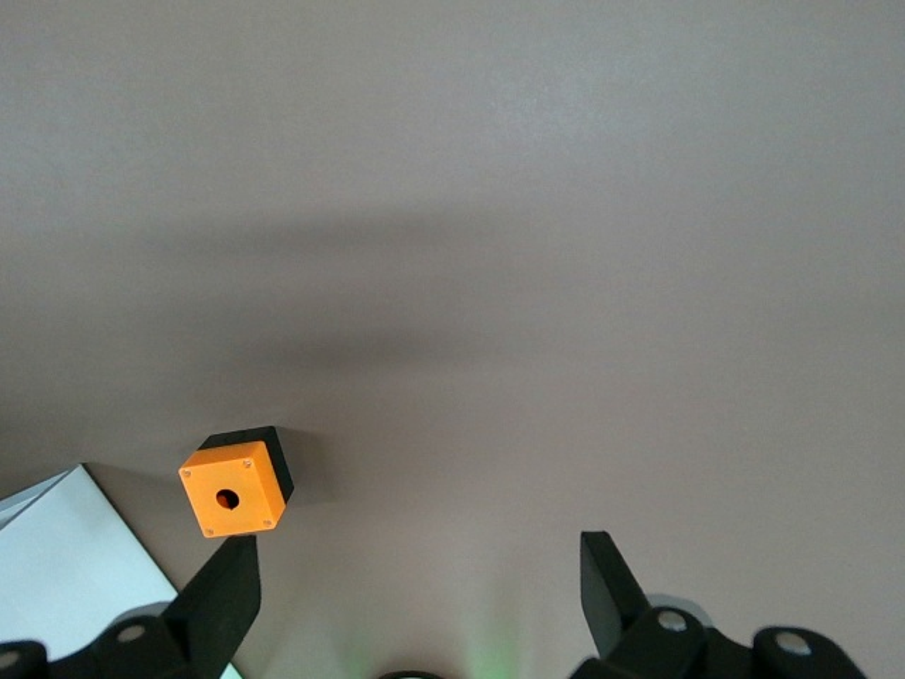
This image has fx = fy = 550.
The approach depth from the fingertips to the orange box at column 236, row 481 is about 33 centimeters.
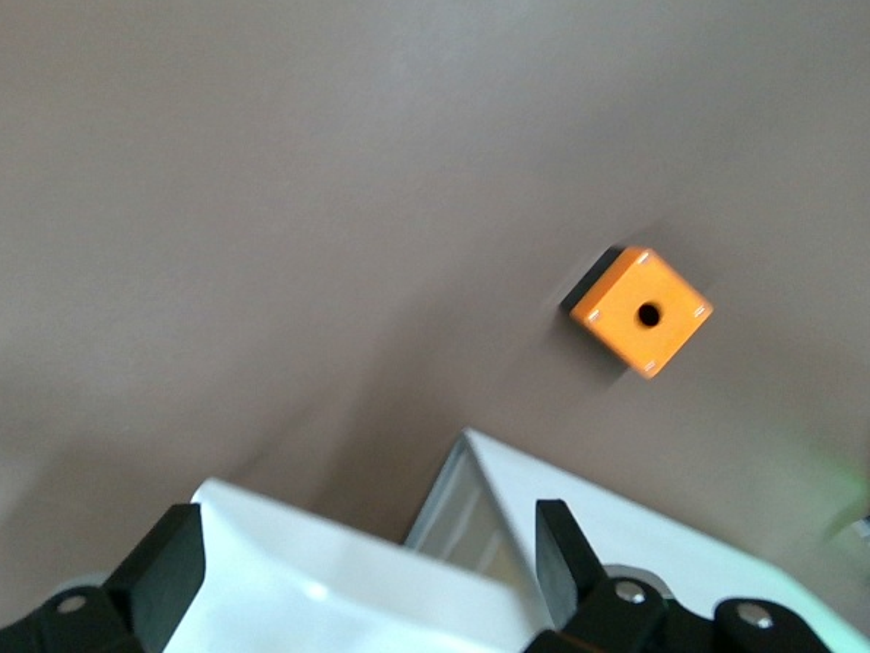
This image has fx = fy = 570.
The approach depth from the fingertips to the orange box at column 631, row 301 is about 28 centimeters.
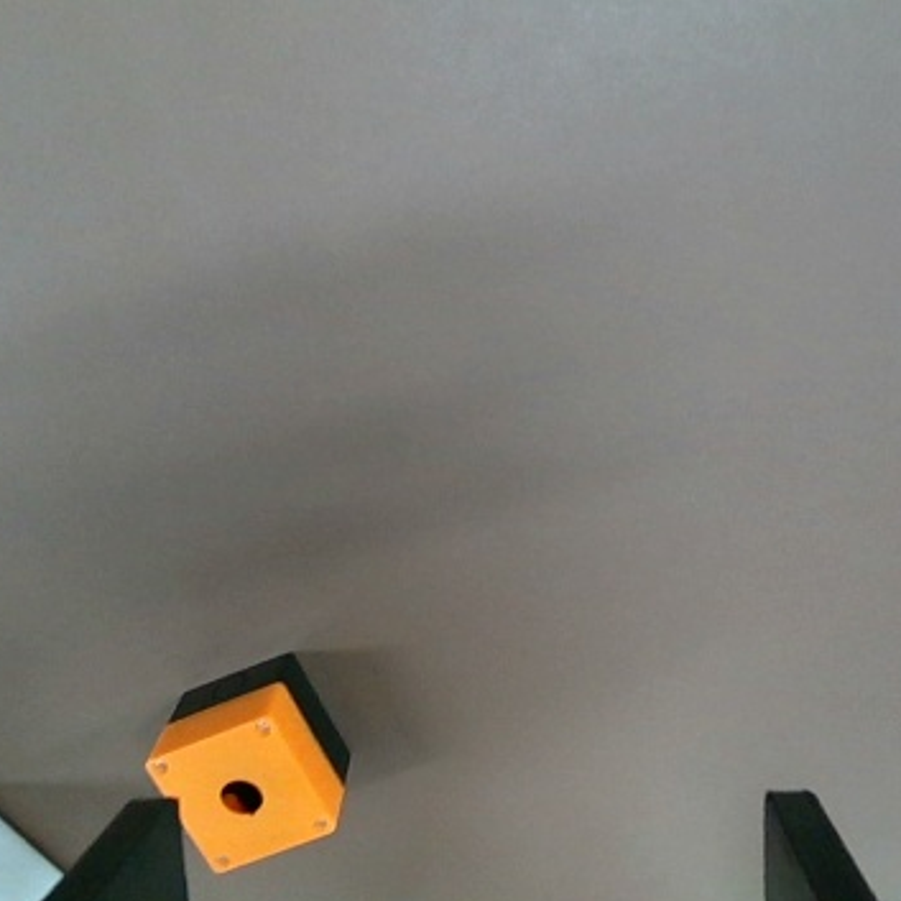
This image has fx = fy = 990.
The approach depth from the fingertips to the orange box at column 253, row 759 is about 32 centimeters.
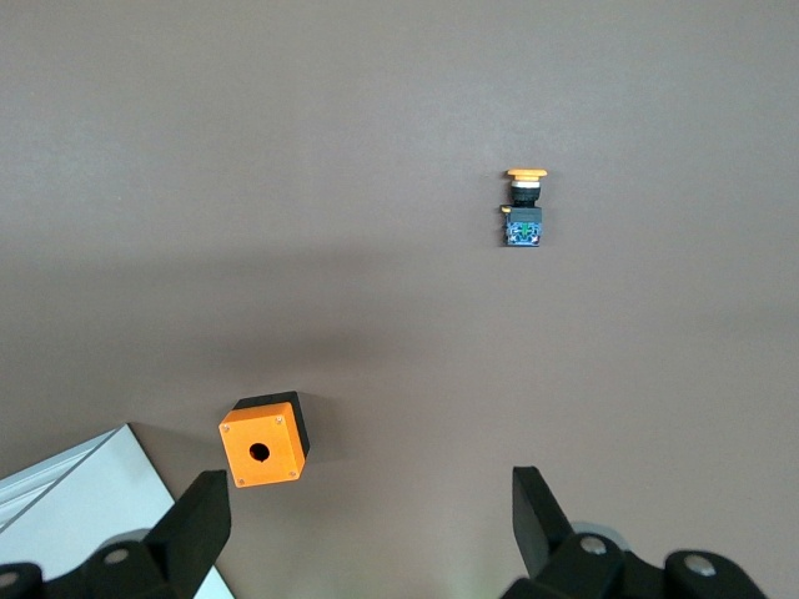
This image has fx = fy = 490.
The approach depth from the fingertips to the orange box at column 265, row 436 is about 34 centimeters.
